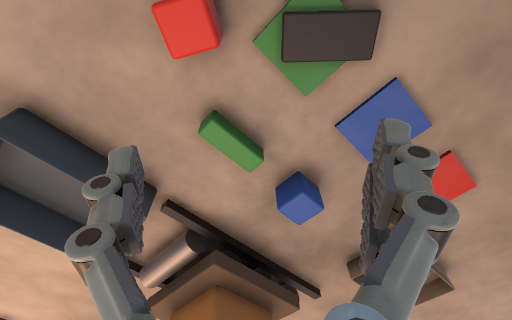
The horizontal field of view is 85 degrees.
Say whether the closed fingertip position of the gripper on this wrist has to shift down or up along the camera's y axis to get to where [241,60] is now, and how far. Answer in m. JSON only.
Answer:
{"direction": "up", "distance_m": 0.113}

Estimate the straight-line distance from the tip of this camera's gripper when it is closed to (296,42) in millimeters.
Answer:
198

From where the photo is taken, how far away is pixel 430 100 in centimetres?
35.0

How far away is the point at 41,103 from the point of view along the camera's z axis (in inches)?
13.57

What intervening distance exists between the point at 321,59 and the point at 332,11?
4.7 cm

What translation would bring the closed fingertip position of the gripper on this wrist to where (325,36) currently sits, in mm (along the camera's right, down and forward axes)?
(73, -128, 146)

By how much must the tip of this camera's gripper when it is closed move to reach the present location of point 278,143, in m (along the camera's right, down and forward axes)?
(0.032, -0.022, 0.238)

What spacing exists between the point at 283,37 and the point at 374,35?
95 mm

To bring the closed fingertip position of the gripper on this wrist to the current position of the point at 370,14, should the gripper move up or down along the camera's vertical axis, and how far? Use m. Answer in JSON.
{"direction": "up", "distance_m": 0.146}

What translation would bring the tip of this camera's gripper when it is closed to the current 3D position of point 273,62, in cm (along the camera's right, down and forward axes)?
(2.0, -10.9, 16.9)

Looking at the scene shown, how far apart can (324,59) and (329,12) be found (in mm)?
46

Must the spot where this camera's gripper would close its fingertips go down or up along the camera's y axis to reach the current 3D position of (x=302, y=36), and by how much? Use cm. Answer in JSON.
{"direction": "up", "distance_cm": 12.8}

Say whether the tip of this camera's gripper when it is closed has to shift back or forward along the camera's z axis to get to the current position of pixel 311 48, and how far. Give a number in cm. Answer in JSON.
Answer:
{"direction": "forward", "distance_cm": 15.3}

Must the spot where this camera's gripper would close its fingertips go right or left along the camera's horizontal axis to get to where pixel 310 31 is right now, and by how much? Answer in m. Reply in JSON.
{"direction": "right", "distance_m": 0.057}

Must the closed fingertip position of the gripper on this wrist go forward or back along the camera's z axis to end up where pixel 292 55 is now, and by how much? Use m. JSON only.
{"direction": "forward", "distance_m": 0.157}

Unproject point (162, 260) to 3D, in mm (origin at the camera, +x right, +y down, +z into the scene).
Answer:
(-158, 170, 472)

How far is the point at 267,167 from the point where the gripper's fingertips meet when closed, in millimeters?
262

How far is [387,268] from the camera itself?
67 millimetres

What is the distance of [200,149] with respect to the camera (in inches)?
15.24

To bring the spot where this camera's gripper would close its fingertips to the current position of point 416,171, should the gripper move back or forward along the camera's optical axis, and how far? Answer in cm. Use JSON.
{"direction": "back", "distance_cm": 4.7}
